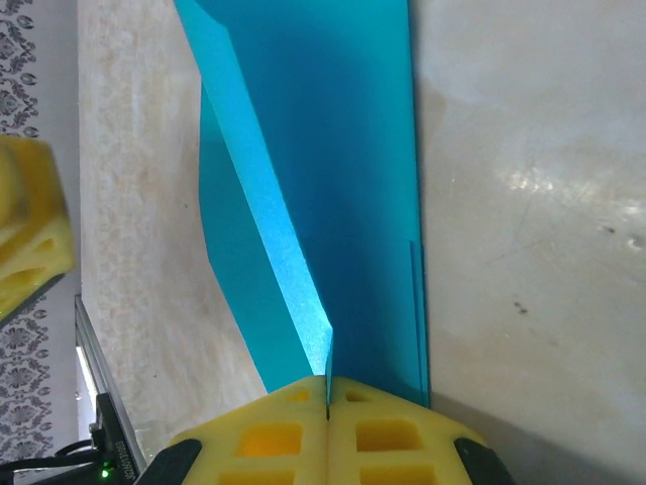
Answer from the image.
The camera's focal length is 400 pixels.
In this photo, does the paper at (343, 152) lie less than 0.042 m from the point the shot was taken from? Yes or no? no
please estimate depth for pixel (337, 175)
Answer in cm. 8.9 cm from the camera.
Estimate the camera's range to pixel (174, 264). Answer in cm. Roughly 20.4 cm from the viewpoint.
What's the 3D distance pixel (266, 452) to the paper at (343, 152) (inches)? Approximately 2.4 in.
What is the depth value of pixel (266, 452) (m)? Roughly 0.071 m.
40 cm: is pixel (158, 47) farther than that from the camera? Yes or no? no
